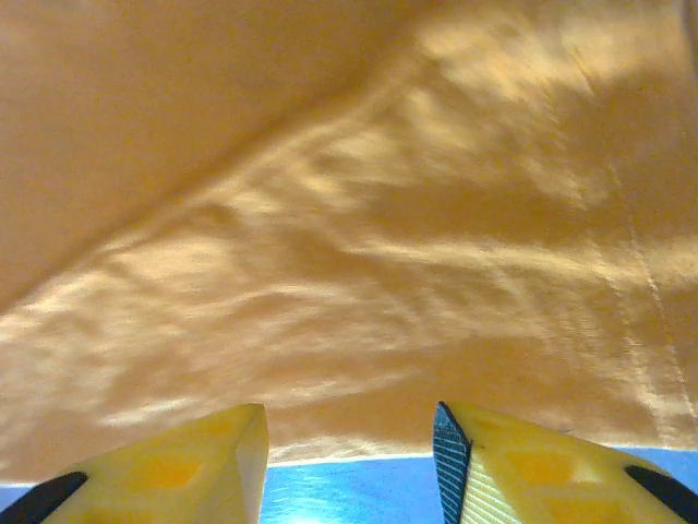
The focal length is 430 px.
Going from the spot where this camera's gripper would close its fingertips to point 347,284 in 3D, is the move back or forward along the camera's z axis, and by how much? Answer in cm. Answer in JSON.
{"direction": "forward", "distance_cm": 2.5}

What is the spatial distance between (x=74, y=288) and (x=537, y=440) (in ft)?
0.493

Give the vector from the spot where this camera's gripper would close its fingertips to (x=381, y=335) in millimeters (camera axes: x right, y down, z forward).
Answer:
(9, -14, 32)

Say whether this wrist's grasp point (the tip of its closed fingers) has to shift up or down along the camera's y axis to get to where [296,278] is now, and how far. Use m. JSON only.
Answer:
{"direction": "up", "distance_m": 0.031}

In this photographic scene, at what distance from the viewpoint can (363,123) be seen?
0.300 feet

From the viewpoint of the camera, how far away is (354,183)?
100mm

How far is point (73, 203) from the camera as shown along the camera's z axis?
0.128 metres

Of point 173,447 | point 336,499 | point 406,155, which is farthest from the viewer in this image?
point 336,499

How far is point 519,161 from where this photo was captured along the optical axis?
8.7 cm

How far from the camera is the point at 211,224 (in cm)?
11.8

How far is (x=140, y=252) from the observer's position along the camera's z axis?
0.132m

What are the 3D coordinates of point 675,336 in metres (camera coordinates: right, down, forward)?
(0.078, 0.017, 0.099)

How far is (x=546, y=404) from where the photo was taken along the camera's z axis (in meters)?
0.123

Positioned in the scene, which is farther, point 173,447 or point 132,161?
point 132,161

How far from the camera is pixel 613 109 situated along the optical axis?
0.254ft

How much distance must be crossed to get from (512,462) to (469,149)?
5.9 centimetres

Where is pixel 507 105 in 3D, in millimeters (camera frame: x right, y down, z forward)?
(32, -30, 82)

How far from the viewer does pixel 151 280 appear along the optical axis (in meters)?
0.138

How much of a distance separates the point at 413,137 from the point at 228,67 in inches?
1.68

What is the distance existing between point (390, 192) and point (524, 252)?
0.110 feet

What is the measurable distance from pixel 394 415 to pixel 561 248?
0.079m

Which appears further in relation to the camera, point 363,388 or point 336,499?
point 336,499

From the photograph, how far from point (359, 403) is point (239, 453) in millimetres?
77

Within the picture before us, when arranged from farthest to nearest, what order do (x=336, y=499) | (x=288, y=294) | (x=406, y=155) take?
(x=336, y=499) → (x=288, y=294) → (x=406, y=155)

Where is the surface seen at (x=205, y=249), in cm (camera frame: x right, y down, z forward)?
(-4.0, -0.4, 12.3)

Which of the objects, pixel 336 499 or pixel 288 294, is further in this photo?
pixel 336 499

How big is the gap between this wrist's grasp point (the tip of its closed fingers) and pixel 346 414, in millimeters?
60
